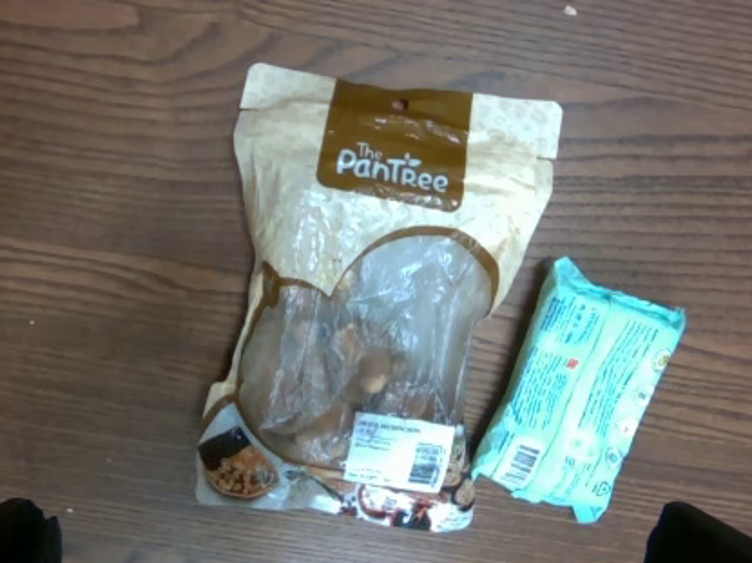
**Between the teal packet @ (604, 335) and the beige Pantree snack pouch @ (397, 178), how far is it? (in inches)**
5.1

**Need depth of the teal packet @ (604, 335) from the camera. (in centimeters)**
29.2

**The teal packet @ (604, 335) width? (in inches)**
2.8

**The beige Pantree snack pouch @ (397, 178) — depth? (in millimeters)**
280

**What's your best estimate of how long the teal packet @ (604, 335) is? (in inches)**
4.6

